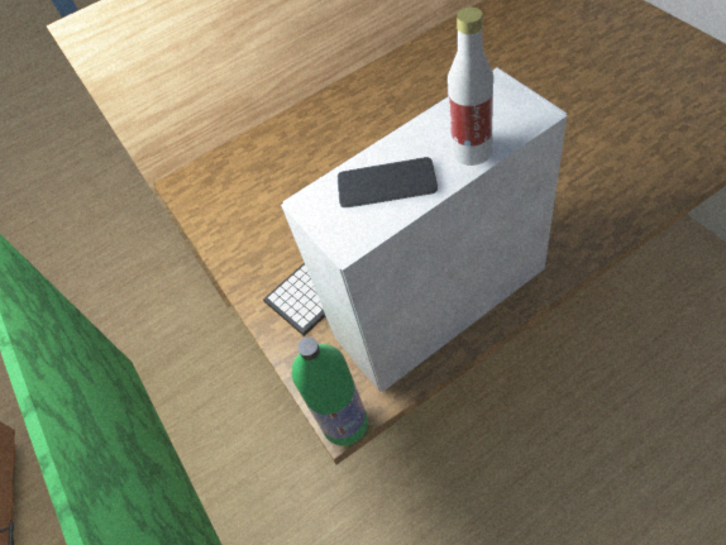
Along the viewing direction, how far away is the surface at (345, 335)? Use millimetres. The depth is 1152 millimetres.
How far away from the viewer does the phone located at (386, 182) sit? Use millimetres. I'd say 926 millimetres.
How far is the bottle located at (471, 92) from me, looking through this camera? Use millimetres. Somewhere near 818 millimetres.
Who's farther from the camera here, the surface at (267, 312) or the surface at (488, 271)? The surface at (267, 312) is further away.
Camera-to-surface at (524, 273) range? Use millimetres. Around 1254 millimetres.
How far back from the surface at (385, 166) is the surface at (505, 272) along the optical axis? Use millimetres. Close to 249 millimetres.
What distance separates the surface at (375, 362) from the camera? Use millimetres. Approximately 1105 millimetres.
